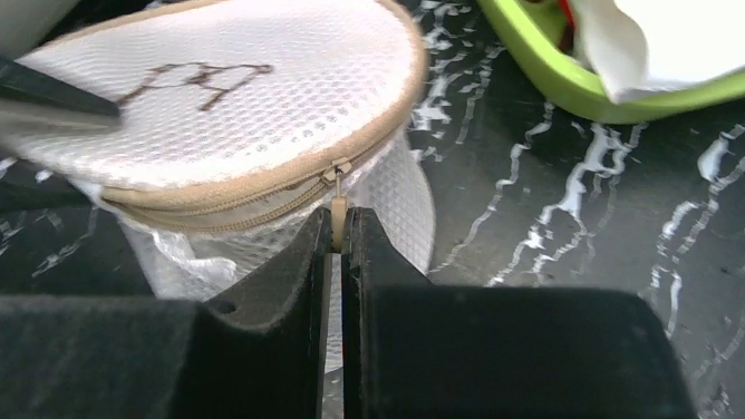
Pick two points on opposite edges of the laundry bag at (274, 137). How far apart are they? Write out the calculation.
True size ≈ 10.9 cm
Endpoints: (46, 167), (406, 121)
Size in the image = √((406 - 46)² + (167 - 121)²) = 363 px
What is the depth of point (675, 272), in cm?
25.1
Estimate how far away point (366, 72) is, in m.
0.165
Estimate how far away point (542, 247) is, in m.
0.266
